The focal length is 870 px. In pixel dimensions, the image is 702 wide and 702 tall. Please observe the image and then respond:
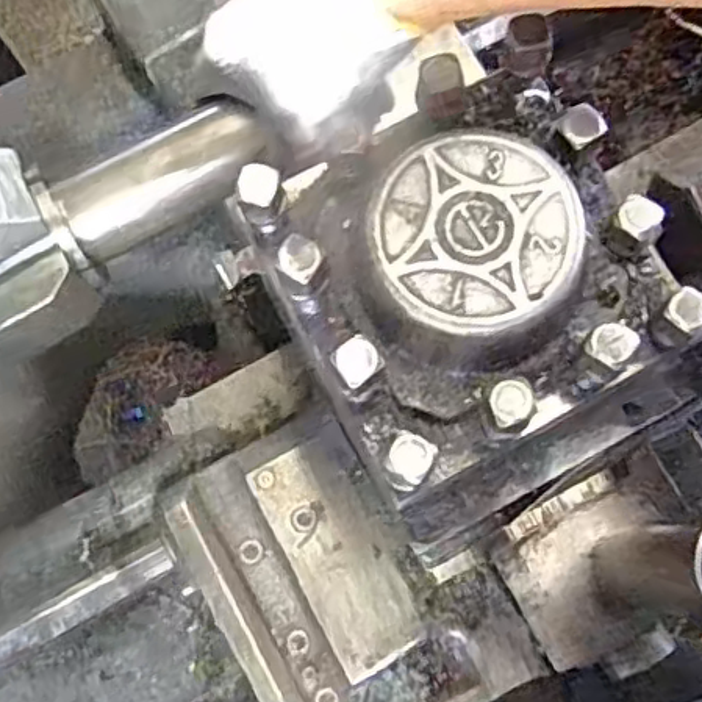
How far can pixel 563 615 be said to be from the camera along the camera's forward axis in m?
0.49

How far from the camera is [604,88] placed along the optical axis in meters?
0.70

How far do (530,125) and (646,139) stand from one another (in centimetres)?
37.4

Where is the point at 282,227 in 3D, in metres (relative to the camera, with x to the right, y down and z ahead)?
(-0.030, -0.054, 0.385)

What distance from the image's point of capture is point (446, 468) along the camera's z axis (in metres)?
0.36

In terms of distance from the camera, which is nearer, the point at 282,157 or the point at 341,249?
the point at 341,249

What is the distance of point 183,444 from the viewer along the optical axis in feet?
1.85

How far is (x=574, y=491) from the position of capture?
499 millimetres

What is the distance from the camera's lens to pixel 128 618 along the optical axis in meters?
0.60

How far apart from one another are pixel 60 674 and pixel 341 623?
0.23 m

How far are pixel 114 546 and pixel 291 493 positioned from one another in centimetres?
12.0

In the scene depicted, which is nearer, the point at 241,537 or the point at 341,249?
the point at 341,249

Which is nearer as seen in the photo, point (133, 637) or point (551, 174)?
point (551, 174)

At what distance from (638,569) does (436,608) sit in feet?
0.38

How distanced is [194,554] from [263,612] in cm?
5.4

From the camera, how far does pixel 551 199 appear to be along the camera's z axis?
1.088 feet

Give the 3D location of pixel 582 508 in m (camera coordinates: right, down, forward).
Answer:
(0.133, 0.091, 0.496)

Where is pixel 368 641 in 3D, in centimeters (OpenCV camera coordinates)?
(1.0, 16.9, 50.3)

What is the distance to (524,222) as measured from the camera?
1.086 ft

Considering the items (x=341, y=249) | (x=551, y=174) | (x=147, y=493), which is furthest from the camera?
(x=147, y=493)

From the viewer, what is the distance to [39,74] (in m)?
0.58

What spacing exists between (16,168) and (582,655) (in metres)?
0.39

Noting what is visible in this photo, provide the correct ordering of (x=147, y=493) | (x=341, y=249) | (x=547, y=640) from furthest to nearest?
(x=147, y=493), (x=547, y=640), (x=341, y=249)
